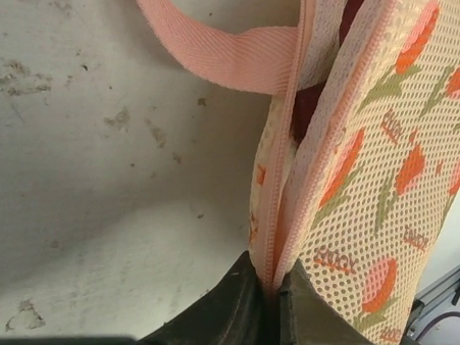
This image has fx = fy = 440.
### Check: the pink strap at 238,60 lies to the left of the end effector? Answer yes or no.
Yes.

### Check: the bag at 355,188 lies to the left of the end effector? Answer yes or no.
No.

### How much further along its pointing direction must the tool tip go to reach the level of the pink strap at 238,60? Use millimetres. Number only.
48

